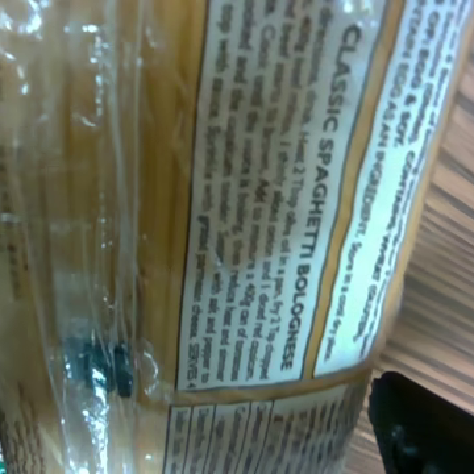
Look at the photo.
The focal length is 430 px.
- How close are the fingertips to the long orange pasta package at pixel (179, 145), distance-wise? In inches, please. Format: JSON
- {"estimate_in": 2.4}
